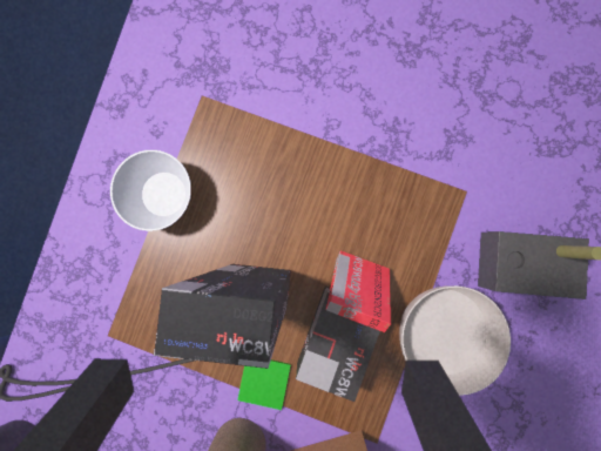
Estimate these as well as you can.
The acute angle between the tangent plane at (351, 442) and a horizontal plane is 90 degrees.
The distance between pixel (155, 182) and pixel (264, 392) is 264mm.
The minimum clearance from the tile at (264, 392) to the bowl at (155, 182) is 164mm.
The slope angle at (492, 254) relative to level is 89 degrees.
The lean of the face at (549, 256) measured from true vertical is 90 degrees.
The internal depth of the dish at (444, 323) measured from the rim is 26mm.
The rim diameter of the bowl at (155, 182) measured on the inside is 80mm.
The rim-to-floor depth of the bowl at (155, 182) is 29mm.
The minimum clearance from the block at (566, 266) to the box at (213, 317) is 209mm.
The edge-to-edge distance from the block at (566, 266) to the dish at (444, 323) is 11mm.
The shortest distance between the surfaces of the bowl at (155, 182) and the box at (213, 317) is 68mm.
